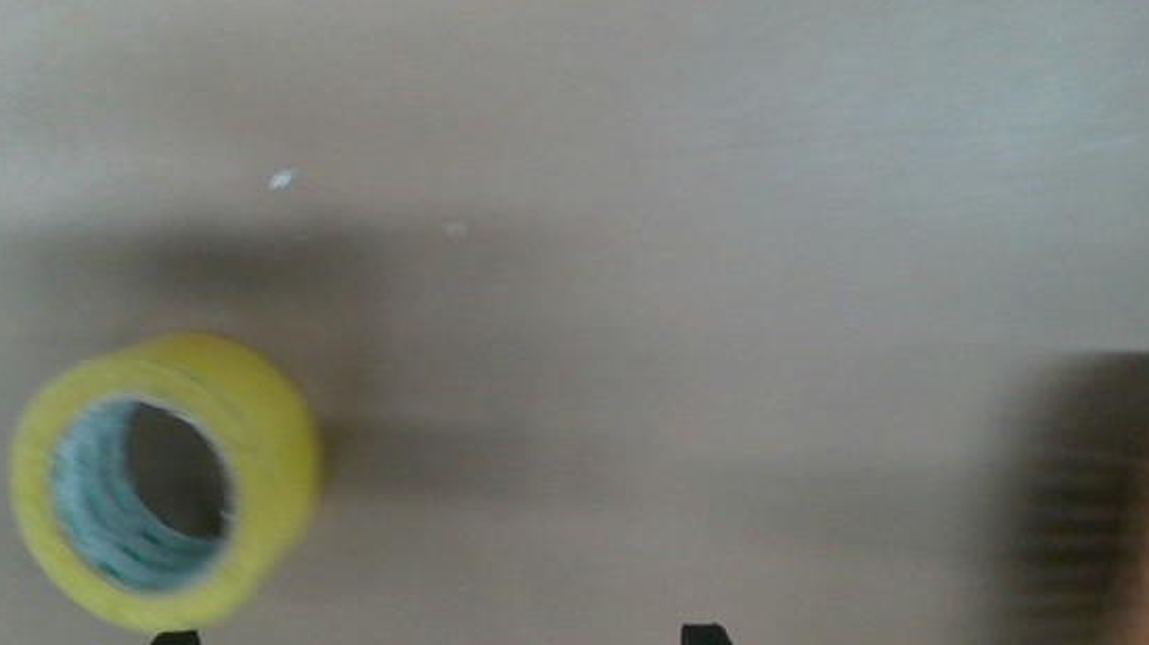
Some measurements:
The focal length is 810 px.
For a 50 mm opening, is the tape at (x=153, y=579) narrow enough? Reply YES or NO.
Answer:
NO
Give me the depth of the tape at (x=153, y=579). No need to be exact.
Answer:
309 mm
